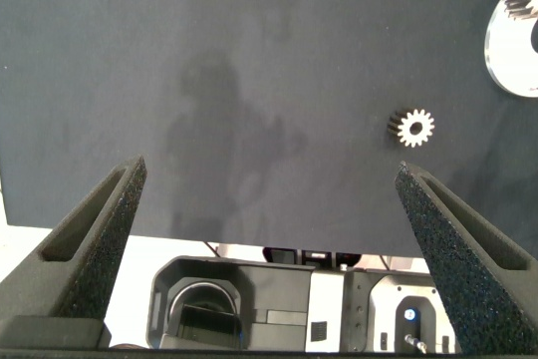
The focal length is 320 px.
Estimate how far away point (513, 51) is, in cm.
35.3
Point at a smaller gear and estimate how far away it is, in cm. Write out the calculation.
Location: (410, 126)
Edge pixels: (410, 110), (410, 146)
Apparent span = 146 - 110 = 36 px
True span: about 4.0 cm
Depth = focal length * true span / apparent span = 320 * 4.0 / 36 = 35.6 cm
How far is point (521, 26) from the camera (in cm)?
34.5
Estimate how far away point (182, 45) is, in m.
0.336
